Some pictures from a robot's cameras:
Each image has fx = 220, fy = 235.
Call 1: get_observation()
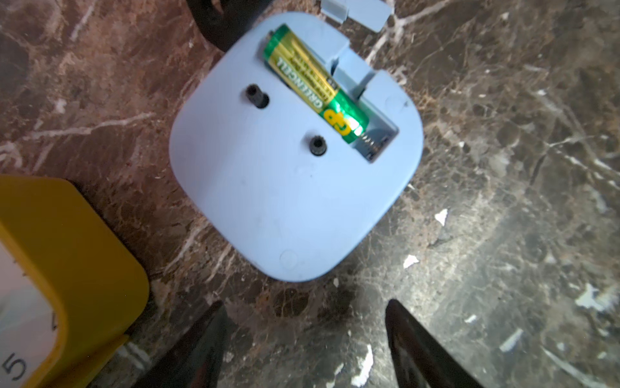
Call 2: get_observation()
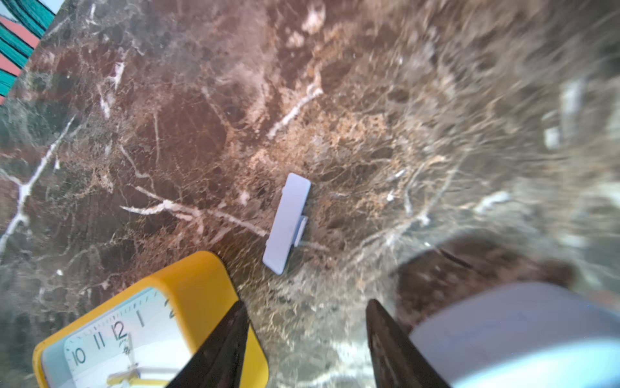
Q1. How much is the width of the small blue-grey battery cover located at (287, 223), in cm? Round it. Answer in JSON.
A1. {"answer_cm": 2}

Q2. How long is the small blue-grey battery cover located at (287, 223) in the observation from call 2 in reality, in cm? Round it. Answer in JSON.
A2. {"answer_cm": 6}

